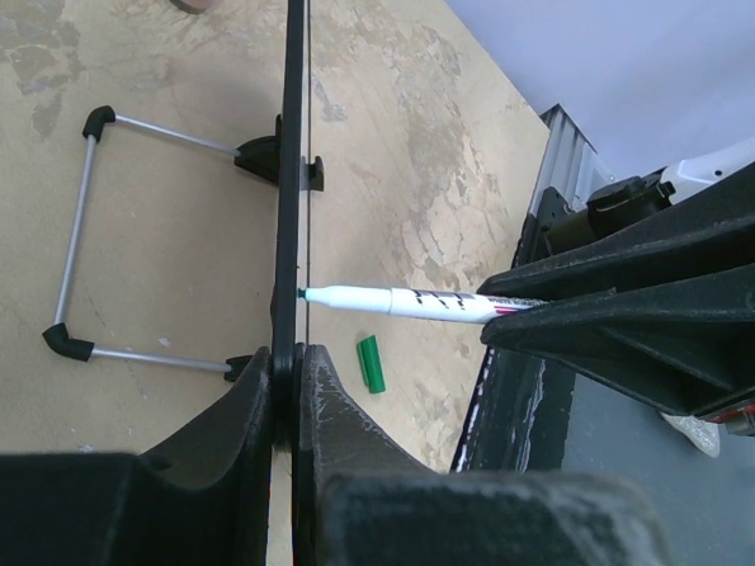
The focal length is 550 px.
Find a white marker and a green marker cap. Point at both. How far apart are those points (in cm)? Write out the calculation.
White marker: at (397, 302), depth ≈ 18.4 cm
Green marker cap: at (367, 347), depth ≈ 40.3 cm
Offset in the image plane ≈ 4.7 cm
Depth offset = 40.3 - 18.4 = 21.9 cm
Straight-line distance = sqrt(offset in the image plane^2 + depth offset^2) = sqrt(4.7^2 + 21.9^2) = 22.4 cm
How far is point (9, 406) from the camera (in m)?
0.26
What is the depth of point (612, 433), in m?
0.56
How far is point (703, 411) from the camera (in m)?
0.18
